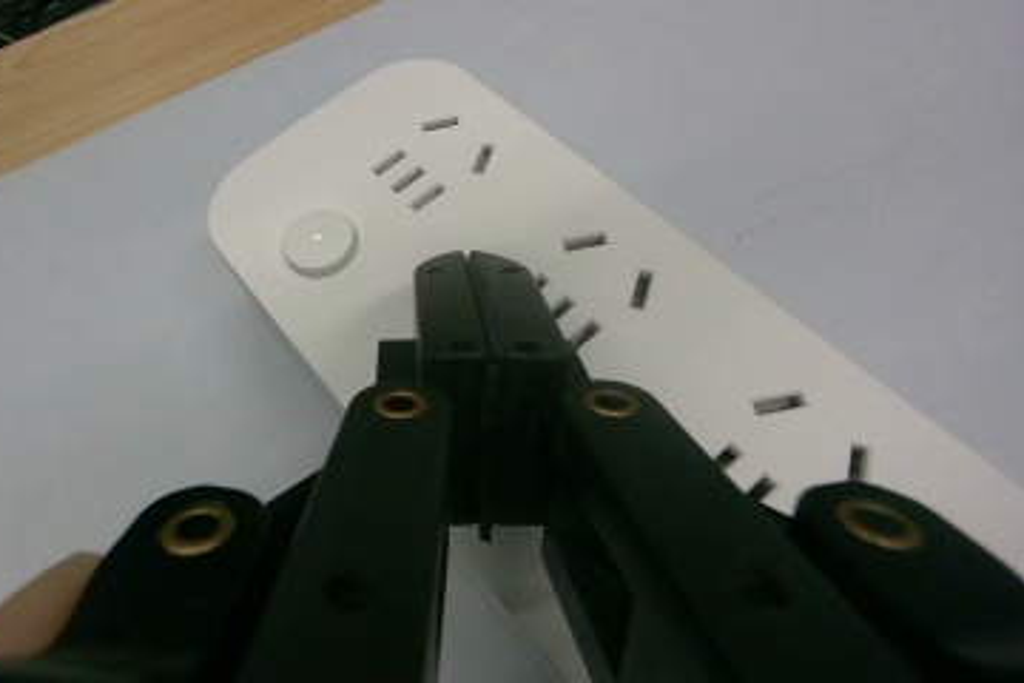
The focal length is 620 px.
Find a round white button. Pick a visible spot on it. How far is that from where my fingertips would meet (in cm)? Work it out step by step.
Where the fingertips would meet: at (479, 352), depth ≈ 11.2 cm
Round white button: at (320, 240), depth ≈ 12.7 cm
Ahead = object depth - fingertip depth = 12.7 - 11.2 = 1.5 cm
Right of the fingertips ≈ -3.1 cm
Down from the fingertips ≈ -2.3 cm
Distance = √(ahead² + right² + down²) = √(1.5² + (-3.1)² + (-2.3)²) = 4.1 cm
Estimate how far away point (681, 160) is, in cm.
16.3
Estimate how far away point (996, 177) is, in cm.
14.8
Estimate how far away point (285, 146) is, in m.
0.143
